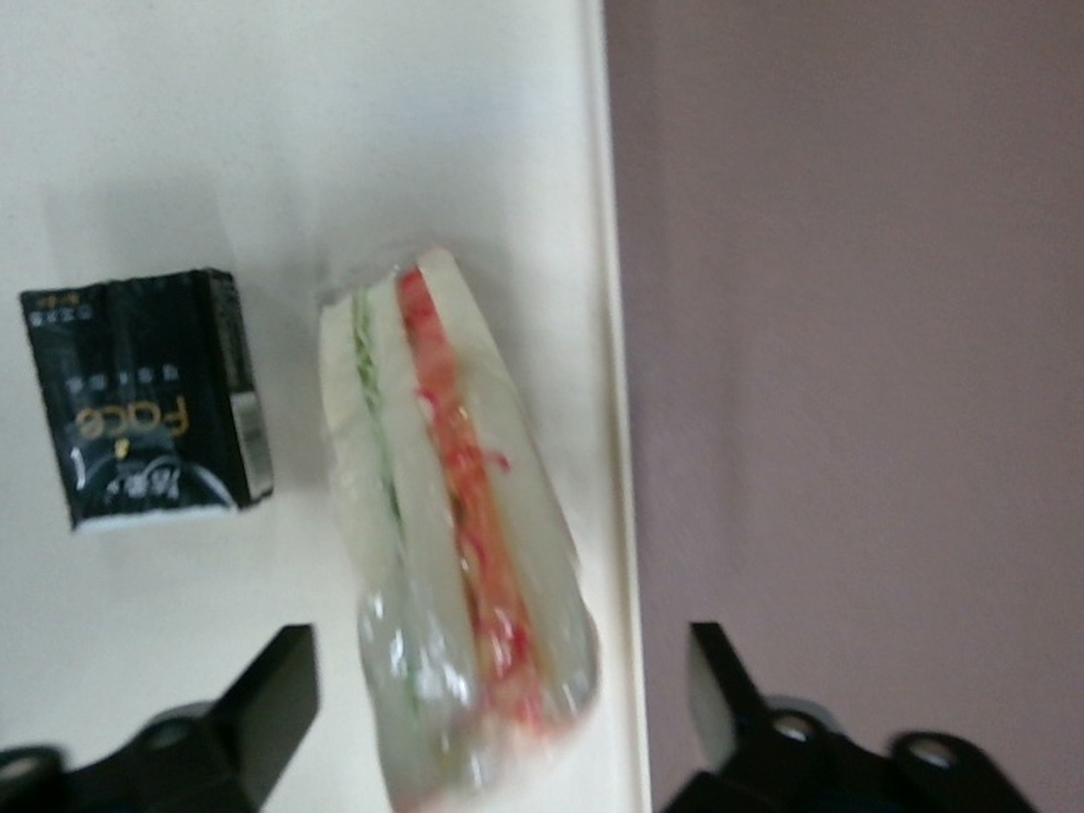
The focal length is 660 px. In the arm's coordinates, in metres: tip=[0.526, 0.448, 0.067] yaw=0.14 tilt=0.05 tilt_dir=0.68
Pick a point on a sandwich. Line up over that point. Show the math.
Sandwich: pixel (454, 561)
Going straight down, the gripper lands at: (508, 631)
Error right in the image ≈ -0.010 m
Error up in the image ≈ 0.022 m
Image right, in the arm's axes = (cos(yaw), sin(yaw)) = (cos(0.14), sin(0.14)) = (0.990, 0.140)
Image up, in the arm's axes = (-sin(yaw), cos(yaw)) = (-0.140, 0.990)
Move = error right × image right + error up × image up = -0.010 × (0.990, 0.140) + 0.022 × (-0.140, 0.990) = (-0.013, 0.020) m
Target = tip + move = (0.526, 0.448) + (-0.013, 0.020) = (0.513, 0.468) m
Length of the move = √((-0.013)² + 0.020²) = 0.024 m
Lined up before moving (within 0.02 m)? 0.024 ≥ 0.02, so no
